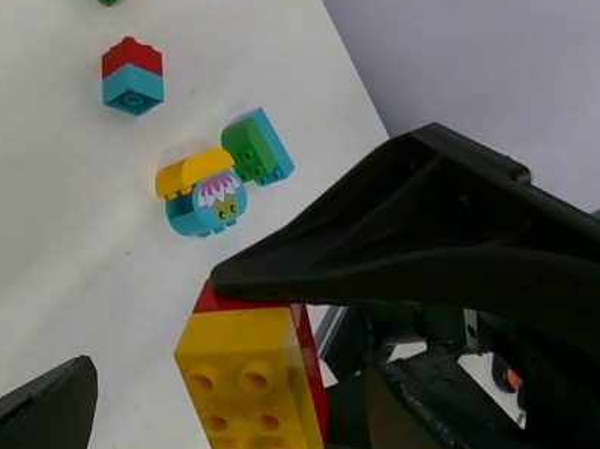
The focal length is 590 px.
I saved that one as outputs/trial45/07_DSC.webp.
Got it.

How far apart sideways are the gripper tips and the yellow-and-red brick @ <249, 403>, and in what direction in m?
right: 0.005m
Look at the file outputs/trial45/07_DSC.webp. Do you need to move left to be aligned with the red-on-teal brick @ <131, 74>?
yes
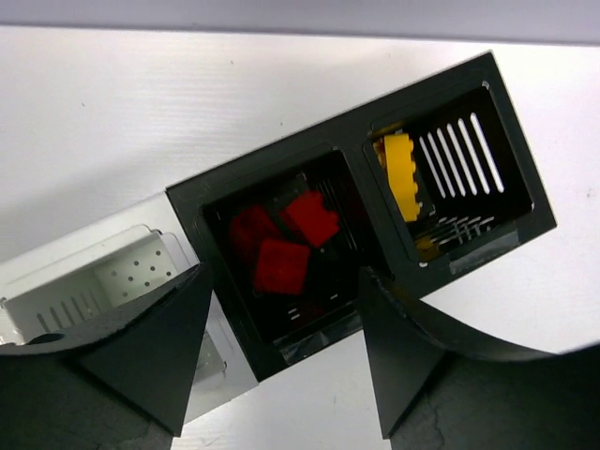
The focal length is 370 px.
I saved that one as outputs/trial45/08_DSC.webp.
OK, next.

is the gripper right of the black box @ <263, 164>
yes
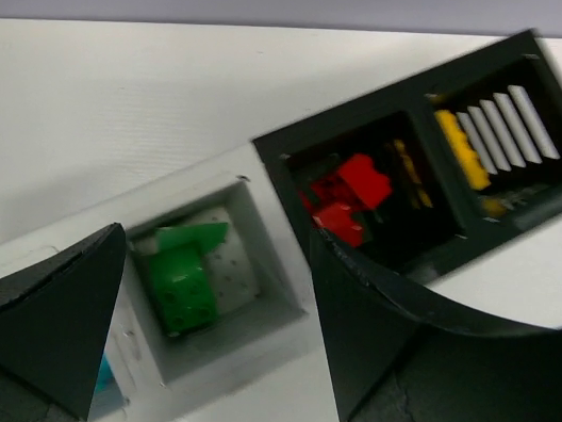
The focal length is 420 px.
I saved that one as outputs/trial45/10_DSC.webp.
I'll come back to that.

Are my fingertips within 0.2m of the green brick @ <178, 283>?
yes
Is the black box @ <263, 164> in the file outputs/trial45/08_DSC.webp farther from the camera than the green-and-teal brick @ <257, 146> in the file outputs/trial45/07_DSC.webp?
no
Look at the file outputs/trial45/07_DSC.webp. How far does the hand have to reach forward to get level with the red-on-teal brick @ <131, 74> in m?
0.297m
